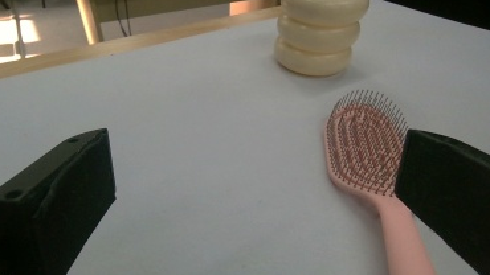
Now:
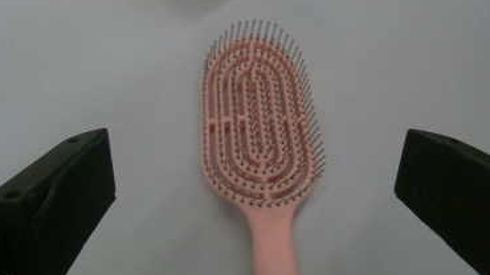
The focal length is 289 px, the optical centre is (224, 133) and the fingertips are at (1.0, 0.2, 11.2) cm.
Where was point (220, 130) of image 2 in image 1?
[342, 154]
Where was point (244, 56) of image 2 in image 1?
[357, 114]
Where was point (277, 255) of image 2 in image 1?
[403, 226]
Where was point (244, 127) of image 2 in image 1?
[360, 154]
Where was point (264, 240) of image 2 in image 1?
[390, 215]
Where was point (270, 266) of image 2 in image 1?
[398, 232]
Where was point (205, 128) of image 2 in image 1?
[331, 153]
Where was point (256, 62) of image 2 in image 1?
[366, 118]
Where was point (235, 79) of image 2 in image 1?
[351, 127]
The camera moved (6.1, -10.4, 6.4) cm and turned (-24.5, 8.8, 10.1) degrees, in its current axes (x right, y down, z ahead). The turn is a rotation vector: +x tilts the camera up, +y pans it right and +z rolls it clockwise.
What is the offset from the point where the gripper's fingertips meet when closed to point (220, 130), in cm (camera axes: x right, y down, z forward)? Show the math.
Same point in image 1: (342, 154)
Lens distortion: small
Corrected for the turn = (342, 154) rotated by (24.5, -8.8, -10.1) degrees = (290, 10)
Disparity in y = 10 − 130 = -120 px
Pixels from centre = 10 − 133 = -123 px
Depth = (focal length × move down − pixels from centre × move ahead) ÷ disparity = (289 × (-10.4) − (-123) × 6.4) ÷ (-120) = (-3005.6 − (-787.2)) ÷ (-120) = -2218.4 ÷ (-120) = 18.5 cm
Right of the camera = (x − centre x) × depth ÷ focal length = (220 − 224) × 18.5 ÷ 289 = -0.3 cm
Down from the camera = (y − centre y) × depth ÷ focal length = (130 − 133) × 18.5 ÷ 289 = -0.2 cm
Offset = (right, down, depth) − fingertips = (-0.3, -0.2, 18.5) − (1.0, 0.2, 11.2) = (-1.3, -0.4, 7.3) cm
Between the fingers? no
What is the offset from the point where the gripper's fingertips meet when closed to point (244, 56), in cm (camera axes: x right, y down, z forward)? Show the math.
Same point in image 1: (357, 114)
Lens distortion: small
Corrected for the turn = (357, 114) rotated by (24.5, -8.8, -10.1) degrees = (304, -39)
Disparity in y = -39 − 56 = -95 px
Pixels from centre = -39 − 133 = -172 px
Depth = (focal length × move down − pixels from centre × move ahead) ÷ disparity = (289 × (-10.4) − (-172) × 6.4) ÷ (-95) = (-3005.6 − (-1100.8)) ÷ (-95) = -1904.8 ÷ (-95) = 20.1 cm
Right of the camera = (x − centre x) × depth ÷ focal length = (244 − 224) × 20.1 ÷ 289 = 1.4 cm
Down from the camera = (y − centre y) × depth ÷ focal length = (56 − 133) × 20.1 ÷ 289 = -5.4 cm
Offset = (right, down, depth) − fingertips = (1.4, -5.4, 20.1) − (1.0, 0.2, 11.2) = (0.4, -5.6, 8.9) cm
Between the fingers? no
